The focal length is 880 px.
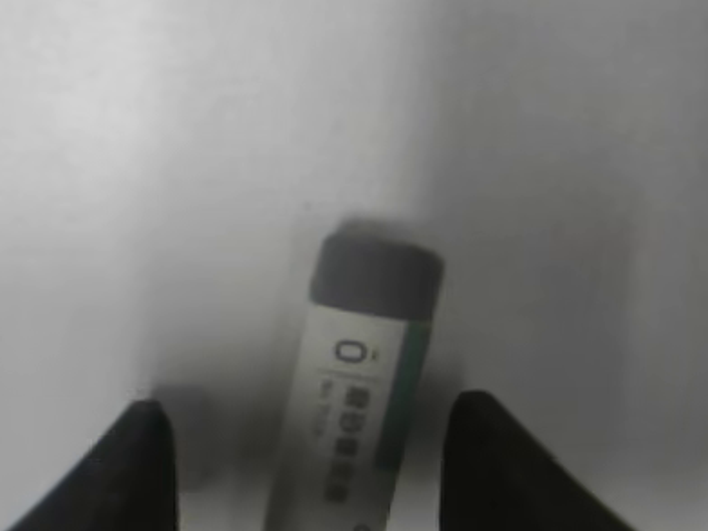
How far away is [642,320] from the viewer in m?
0.117

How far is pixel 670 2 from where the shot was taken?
102 mm

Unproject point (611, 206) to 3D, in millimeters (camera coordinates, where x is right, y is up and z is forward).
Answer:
(32, 7, 111)

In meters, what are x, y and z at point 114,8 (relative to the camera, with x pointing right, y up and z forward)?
(-0.027, 0.029, 0.100)

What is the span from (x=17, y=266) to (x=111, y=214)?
14mm

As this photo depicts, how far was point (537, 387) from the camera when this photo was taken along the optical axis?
121 millimetres

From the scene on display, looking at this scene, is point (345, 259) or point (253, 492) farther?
point (253, 492)

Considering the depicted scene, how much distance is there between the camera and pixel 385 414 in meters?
0.111

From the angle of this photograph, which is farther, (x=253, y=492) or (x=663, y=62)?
(x=253, y=492)

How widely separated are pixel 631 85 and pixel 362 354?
1.76 inches

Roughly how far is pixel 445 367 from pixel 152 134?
0.160 ft

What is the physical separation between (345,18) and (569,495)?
0.057 m

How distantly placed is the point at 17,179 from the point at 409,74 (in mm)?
49

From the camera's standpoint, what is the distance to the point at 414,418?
0.123 m

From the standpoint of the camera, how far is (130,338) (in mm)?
115

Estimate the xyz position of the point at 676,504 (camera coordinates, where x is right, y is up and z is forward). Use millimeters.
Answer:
(46, -34, 129)

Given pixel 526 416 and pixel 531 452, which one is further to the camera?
pixel 526 416

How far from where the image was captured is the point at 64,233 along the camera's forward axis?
109 mm

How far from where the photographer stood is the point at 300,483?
0.114 m

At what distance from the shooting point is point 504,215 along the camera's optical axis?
111mm

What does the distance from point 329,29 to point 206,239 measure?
0.097 feet
